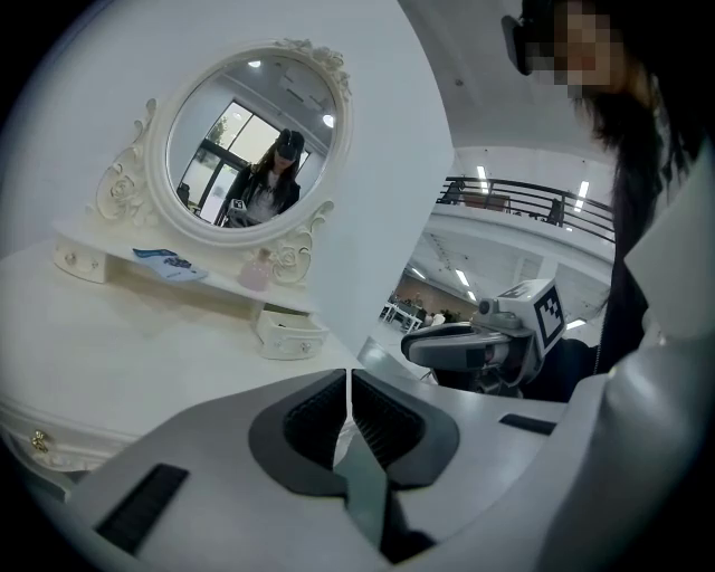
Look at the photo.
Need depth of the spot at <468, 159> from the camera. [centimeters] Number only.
363.3
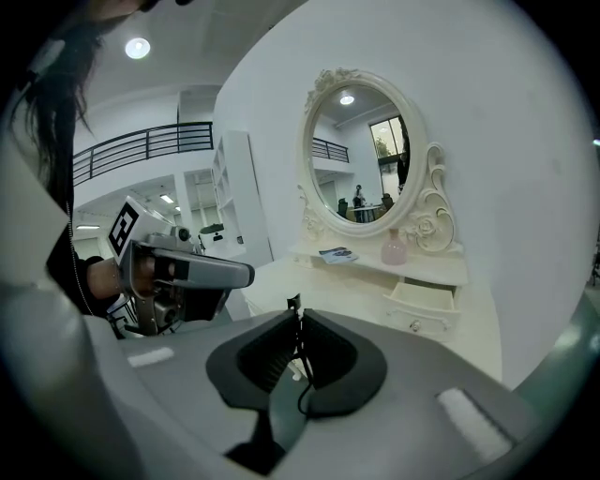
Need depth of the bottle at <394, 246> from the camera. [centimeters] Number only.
36.9
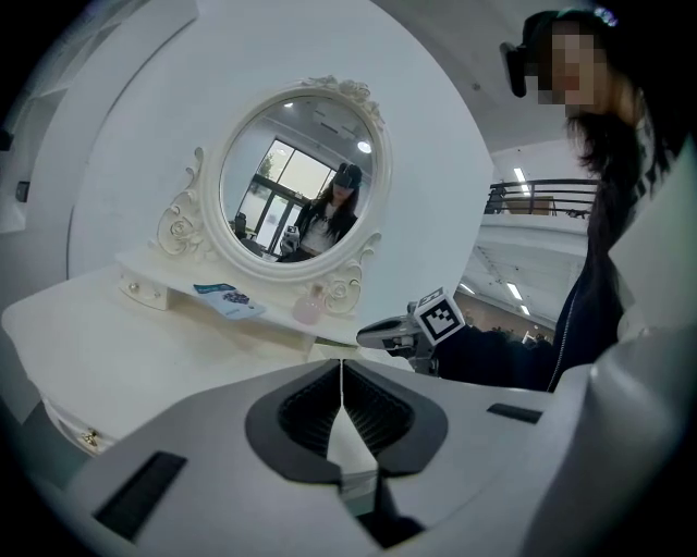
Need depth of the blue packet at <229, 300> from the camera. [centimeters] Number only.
32.8
